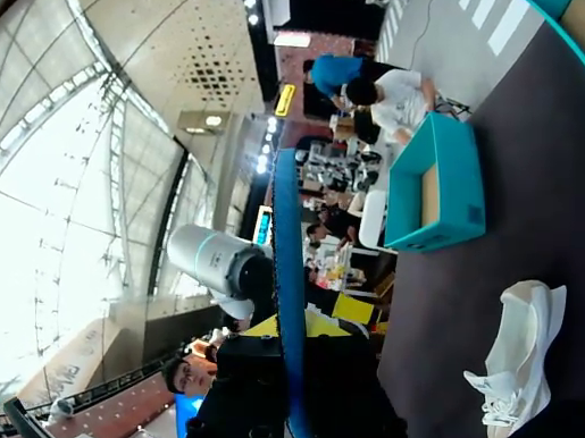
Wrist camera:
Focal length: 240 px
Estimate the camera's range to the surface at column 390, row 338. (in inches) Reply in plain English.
The range from the camera to the surface at column 390, row 338 is 33.1 inches.
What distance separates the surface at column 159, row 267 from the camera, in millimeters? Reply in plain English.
In camera coordinates, the surface at column 159, row 267 has a depth of 5233 millimeters.
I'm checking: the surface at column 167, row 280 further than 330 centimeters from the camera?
Yep
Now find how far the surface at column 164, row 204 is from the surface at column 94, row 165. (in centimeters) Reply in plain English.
The surface at column 164, row 204 lies at a distance from the surface at column 94, row 165 of about 234.8 centimeters.
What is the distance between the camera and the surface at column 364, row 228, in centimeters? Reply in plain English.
The surface at column 364, row 228 sits 169.7 centimeters from the camera.
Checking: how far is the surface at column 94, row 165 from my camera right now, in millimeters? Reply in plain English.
The surface at column 94, row 165 lies at roughly 3309 millimeters from the camera.
